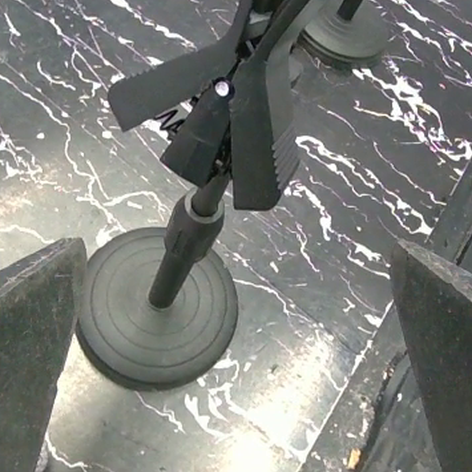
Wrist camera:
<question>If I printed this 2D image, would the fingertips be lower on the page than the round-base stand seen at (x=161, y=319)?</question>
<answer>no</answer>
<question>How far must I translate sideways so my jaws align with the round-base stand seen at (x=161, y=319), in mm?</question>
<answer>51 left</answer>
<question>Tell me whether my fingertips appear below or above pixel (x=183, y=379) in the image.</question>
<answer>above</answer>
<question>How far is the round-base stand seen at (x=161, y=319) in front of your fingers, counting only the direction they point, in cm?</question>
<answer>6.8</answer>
